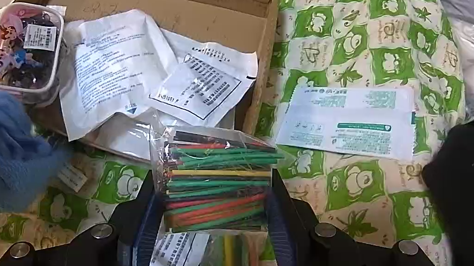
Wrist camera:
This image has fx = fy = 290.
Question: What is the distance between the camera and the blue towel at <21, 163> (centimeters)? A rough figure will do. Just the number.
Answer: 16

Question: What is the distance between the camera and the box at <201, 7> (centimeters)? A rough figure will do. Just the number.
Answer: 32

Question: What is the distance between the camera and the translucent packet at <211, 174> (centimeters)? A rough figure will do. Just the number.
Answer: 11

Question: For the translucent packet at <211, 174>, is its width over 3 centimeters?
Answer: Yes

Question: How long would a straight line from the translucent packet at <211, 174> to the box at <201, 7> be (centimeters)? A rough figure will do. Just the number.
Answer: 25

